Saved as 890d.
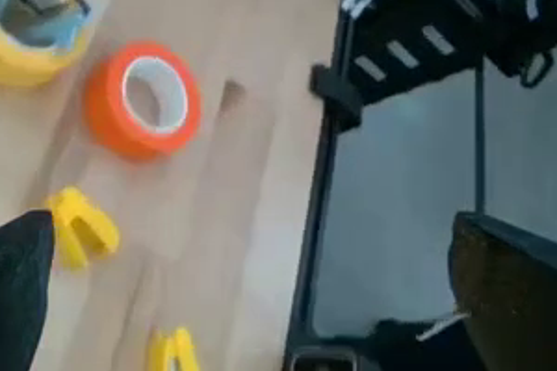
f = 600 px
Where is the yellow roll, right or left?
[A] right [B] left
B
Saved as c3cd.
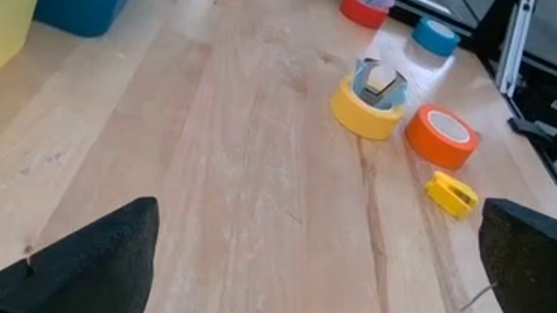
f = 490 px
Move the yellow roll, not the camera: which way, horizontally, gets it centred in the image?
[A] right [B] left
B
